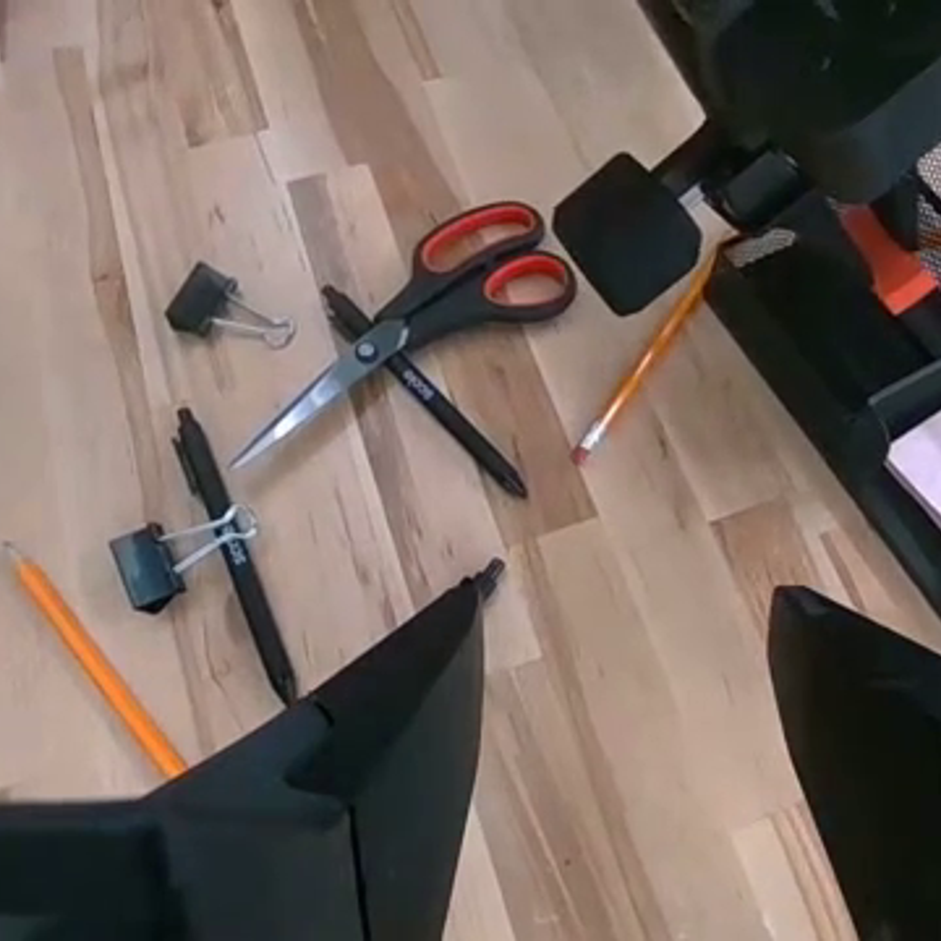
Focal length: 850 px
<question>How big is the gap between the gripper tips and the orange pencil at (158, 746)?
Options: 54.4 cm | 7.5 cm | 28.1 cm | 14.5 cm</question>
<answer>28.1 cm</answer>
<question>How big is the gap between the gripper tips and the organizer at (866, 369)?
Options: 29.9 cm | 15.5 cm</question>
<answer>29.9 cm</answer>
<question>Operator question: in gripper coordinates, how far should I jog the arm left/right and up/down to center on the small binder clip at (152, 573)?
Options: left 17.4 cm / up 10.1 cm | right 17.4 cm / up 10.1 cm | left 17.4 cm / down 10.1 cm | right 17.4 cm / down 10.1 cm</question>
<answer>left 17.4 cm / down 10.1 cm</answer>
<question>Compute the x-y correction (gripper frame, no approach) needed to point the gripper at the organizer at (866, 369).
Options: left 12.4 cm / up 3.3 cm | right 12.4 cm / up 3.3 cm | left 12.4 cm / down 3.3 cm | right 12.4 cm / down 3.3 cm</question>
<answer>right 12.4 cm / down 3.3 cm</answer>
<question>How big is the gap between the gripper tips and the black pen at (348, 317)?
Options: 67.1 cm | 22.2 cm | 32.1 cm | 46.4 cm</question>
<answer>32.1 cm</answer>
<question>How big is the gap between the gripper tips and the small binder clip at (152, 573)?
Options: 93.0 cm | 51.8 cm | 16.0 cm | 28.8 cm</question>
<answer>28.8 cm</answer>
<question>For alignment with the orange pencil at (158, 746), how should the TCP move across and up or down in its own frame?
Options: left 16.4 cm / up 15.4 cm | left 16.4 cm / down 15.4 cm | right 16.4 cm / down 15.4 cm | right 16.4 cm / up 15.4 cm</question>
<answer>left 16.4 cm / down 15.4 cm</answer>
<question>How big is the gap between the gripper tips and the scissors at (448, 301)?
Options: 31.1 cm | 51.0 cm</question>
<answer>31.1 cm</answer>
